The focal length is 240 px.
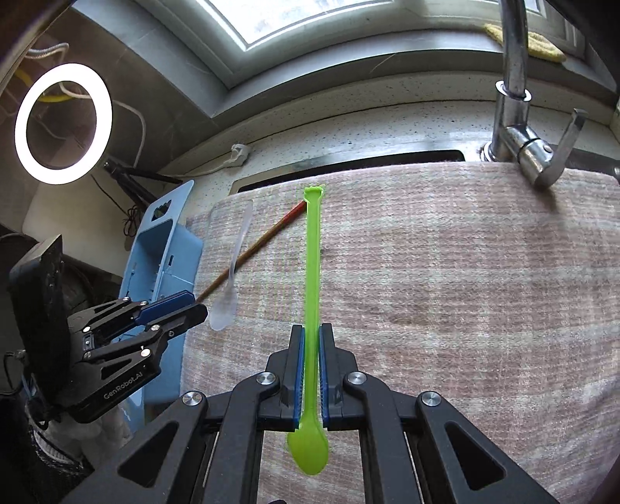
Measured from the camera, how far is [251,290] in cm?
24.4

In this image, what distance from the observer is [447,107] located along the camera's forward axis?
0.242 m

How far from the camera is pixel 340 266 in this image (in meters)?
0.207

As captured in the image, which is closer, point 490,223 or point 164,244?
point 490,223

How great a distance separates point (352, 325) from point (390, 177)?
5.54 inches

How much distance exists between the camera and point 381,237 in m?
0.197

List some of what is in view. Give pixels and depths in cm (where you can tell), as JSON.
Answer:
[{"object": "ring light", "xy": [64, 124]}, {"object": "green plastic spoon", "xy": [312, 252], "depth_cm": 13.7}]

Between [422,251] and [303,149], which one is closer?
[422,251]

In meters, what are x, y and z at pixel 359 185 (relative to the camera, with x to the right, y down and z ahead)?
(0.047, -0.083, 0.222)

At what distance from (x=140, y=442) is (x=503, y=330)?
20.8cm

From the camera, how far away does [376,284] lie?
0.615ft

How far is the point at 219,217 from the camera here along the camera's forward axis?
1.015 feet

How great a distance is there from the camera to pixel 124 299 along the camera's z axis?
0.572ft

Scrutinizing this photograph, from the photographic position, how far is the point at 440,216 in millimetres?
175

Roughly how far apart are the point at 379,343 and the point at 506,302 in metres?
0.105

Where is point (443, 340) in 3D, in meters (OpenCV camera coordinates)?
(0.095, 0.051, 0.149)

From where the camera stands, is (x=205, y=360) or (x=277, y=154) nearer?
(x=205, y=360)

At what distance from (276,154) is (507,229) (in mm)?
338
